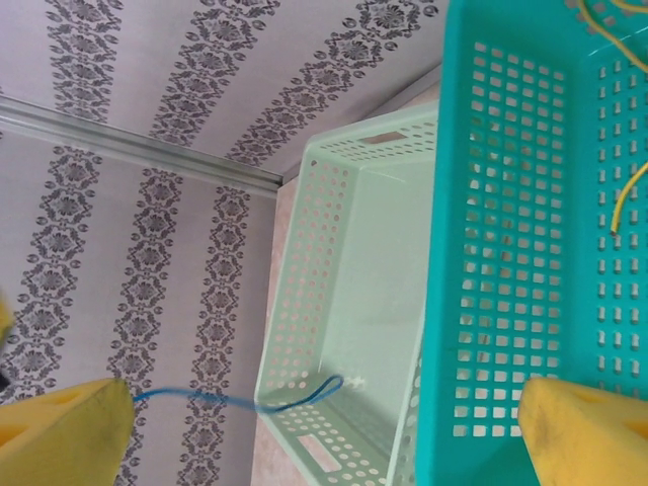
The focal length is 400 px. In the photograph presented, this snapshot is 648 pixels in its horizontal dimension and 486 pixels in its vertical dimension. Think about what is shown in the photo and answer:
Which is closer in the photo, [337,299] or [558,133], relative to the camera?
[558,133]

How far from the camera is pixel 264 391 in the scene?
0.492 m

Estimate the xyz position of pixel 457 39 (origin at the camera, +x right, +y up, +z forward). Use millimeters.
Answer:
(87, 135, 258)

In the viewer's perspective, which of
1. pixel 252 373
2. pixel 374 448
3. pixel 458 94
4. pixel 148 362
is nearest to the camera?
pixel 458 94

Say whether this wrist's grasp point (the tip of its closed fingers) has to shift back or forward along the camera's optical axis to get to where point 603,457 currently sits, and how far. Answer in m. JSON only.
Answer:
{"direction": "back", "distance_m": 0.026}

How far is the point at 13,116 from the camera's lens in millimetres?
596

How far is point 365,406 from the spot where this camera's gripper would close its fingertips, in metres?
0.372

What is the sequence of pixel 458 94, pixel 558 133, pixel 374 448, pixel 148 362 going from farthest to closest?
pixel 148 362 > pixel 374 448 > pixel 558 133 > pixel 458 94

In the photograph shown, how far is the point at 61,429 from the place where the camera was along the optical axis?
0.231 ft

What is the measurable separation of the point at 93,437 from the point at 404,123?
0.312 metres

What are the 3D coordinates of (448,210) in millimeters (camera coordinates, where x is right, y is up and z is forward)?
(75, 22, 240)

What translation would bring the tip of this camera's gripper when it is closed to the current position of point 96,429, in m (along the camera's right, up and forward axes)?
(-0.047, -0.002, -0.013)

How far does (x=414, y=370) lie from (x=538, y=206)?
138mm

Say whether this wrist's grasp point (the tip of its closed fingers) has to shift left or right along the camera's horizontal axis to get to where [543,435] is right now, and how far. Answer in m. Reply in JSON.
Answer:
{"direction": "right", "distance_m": 0.046}

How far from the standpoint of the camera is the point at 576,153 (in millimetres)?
276

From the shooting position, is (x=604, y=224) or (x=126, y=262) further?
(x=126, y=262)

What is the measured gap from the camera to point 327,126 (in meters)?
0.612

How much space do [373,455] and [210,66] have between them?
0.486m

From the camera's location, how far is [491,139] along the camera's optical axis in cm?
25.8

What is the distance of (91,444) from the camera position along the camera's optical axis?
0.259 ft

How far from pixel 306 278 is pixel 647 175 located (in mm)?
351

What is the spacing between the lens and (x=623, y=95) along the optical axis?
25.8cm

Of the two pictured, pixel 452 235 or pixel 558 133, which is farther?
pixel 558 133

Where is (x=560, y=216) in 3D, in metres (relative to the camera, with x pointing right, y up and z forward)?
(0.161, 0.021, 0.269)

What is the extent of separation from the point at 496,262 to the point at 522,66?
139 mm

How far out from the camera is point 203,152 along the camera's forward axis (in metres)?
0.727

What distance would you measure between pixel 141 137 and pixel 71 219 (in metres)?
0.177
